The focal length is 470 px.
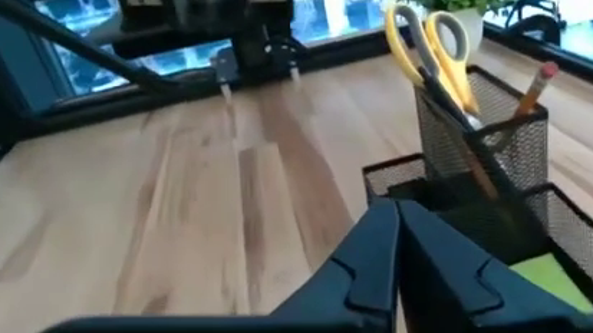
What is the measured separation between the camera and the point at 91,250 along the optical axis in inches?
16.81

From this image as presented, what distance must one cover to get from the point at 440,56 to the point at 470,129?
0.215 ft

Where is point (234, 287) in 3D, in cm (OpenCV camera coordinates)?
(-4.2, 8.5, 34.2)

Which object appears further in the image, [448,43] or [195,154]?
[195,154]

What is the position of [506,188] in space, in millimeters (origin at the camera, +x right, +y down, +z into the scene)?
(131, 14, 277)

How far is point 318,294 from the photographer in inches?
2.53

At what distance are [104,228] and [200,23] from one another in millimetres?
229

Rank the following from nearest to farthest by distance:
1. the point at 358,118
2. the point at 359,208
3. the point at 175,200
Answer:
the point at 359,208
the point at 175,200
the point at 358,118

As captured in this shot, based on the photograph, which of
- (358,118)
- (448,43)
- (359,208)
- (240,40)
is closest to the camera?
(448,43)

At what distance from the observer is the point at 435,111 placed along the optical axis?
30.7cm

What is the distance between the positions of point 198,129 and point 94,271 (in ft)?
0.839

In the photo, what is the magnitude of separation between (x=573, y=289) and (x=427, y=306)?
0.232 m

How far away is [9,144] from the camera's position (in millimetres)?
718

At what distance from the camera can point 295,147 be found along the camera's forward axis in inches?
20.25

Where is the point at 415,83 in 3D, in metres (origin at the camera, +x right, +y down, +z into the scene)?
(0.083, -0.057, 0.312)

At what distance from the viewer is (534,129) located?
256mm

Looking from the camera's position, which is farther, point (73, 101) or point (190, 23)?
point (73, 101)

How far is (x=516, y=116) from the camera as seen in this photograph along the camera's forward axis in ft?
0.851

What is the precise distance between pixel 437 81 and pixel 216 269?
0.212 meters

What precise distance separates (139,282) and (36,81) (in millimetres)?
524

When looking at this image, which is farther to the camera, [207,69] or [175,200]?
[207,69]

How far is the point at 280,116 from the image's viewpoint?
597 millimetres

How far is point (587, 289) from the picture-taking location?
0.248m
